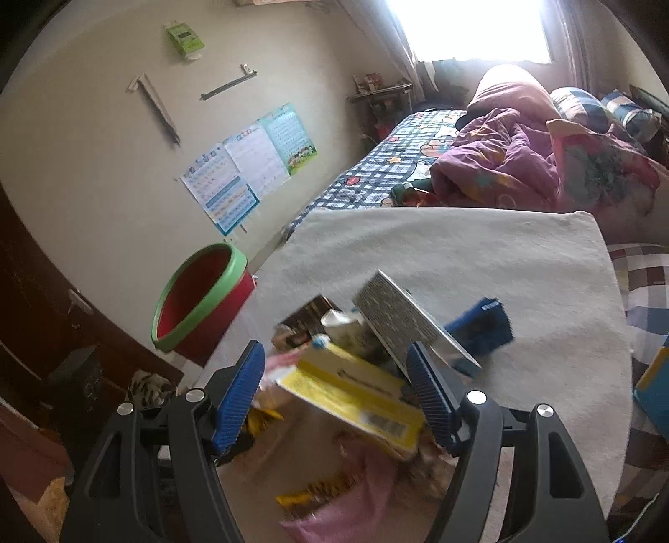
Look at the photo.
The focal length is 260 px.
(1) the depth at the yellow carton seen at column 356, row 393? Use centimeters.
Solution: 18.7 cm
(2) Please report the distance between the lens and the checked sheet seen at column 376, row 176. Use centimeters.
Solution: 123.3 cm
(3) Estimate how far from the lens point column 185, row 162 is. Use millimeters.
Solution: 1318 mm
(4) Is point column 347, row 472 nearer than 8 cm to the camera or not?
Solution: Nope
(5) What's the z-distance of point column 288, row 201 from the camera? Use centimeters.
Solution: 206.3 cm
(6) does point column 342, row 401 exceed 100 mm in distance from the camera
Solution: Yep
